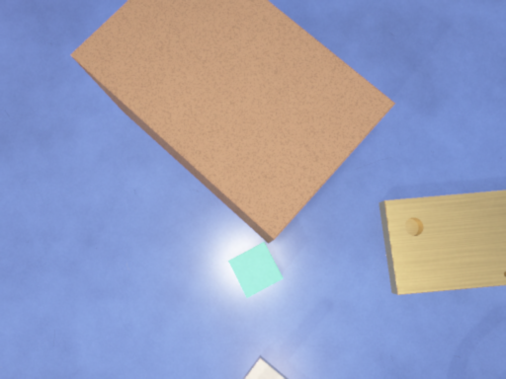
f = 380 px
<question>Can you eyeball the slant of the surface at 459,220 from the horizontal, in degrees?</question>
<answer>0°.</answer>
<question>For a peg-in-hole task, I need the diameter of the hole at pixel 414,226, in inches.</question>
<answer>0.5 in.</answer>
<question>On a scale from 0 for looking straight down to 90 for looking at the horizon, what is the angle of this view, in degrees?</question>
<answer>10°.</answer>
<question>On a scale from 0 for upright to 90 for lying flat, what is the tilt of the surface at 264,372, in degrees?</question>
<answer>90°.</answer>
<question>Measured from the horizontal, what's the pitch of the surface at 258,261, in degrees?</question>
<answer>0°.</answer>
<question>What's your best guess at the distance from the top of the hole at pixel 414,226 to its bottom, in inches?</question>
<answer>0.3 in.</answer>
